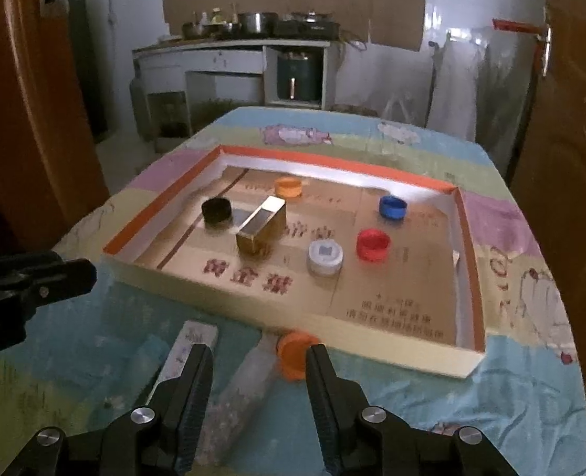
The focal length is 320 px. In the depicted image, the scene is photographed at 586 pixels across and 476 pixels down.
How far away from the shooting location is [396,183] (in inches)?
14.27

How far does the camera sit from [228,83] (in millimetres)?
1921

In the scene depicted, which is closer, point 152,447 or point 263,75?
point 152,447

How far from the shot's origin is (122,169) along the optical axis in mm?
1904

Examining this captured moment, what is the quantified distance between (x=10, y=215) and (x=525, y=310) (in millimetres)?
512

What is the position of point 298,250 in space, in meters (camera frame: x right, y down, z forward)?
(0.005, 0.011, 0.286)

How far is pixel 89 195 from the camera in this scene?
13.31 inches

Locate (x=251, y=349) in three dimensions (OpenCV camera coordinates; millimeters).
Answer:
(-25, 69, 191)

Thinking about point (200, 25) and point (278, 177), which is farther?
point (200, 25)

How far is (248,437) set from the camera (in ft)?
0.524

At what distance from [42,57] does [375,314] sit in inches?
15.66

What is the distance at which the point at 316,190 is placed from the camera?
0.371m

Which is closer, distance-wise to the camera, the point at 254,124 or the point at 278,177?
the point at 278,177

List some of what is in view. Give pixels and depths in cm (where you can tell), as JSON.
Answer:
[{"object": "shallow cardboard tray", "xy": [471, 277], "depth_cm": 23.7}, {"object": "gold box", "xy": [263, 227], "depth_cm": 28.3}, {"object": "white strip", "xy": [182, 355]}, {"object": "clear tube", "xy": [240, 403]}]

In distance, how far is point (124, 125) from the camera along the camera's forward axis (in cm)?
253.3

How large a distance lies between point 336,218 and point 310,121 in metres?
0.340

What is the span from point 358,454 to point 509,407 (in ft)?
0.608

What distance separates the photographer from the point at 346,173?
1.237ft
